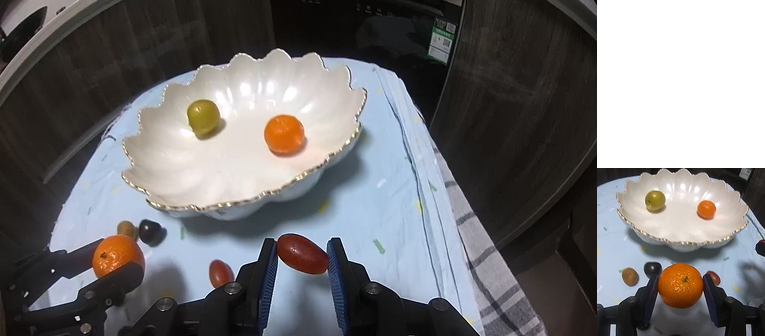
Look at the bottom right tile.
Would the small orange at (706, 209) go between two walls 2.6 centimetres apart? Nope
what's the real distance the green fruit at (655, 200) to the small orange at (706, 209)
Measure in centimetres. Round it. 12 centimetres
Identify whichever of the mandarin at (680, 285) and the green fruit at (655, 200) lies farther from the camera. The green fruit
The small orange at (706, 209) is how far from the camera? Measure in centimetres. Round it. 26 centimetres
